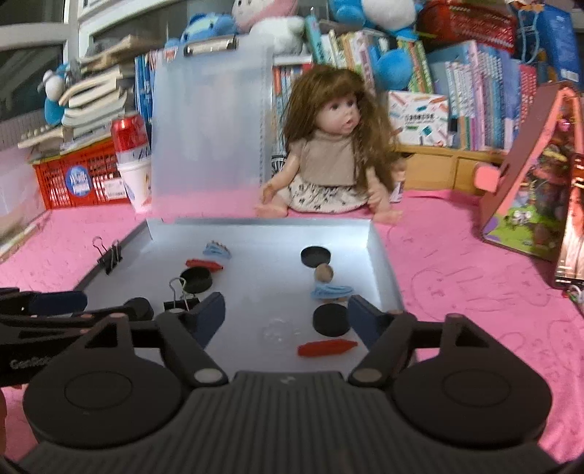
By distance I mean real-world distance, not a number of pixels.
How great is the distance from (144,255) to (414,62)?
565 mm

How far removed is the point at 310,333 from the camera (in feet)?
0.69

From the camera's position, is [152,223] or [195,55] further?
[195,55]

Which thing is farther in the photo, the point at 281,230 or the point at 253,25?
the point at 253,25

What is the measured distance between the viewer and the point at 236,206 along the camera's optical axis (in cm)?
42.7

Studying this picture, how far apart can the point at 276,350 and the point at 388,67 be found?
1.489 feet

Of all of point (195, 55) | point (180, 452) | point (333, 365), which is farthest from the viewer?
point (195, 55)

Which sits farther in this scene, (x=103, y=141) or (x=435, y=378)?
(x=103, y=141)

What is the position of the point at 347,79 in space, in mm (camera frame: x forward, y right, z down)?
(326, 80, -211)

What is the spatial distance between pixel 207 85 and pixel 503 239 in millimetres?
521

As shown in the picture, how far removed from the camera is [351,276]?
0.27m

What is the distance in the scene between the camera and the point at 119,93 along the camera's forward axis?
398 mm

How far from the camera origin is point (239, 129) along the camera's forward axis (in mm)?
413

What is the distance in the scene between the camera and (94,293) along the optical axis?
233mm

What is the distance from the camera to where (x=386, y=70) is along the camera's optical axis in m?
0.39

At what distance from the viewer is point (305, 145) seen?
0.40m

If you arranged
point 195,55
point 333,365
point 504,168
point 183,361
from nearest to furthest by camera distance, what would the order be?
point 183,361
point 333,365
point 504,168
point 195,55

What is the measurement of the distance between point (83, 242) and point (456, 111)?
2.308ft

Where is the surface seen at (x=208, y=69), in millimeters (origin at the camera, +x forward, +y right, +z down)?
(396, -140, -282)

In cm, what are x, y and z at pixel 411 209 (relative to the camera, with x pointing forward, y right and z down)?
(40.7, 19.6, -3.6)

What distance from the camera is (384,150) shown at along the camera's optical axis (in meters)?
0.38

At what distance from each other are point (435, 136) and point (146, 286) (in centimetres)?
50.8

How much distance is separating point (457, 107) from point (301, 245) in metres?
0.40
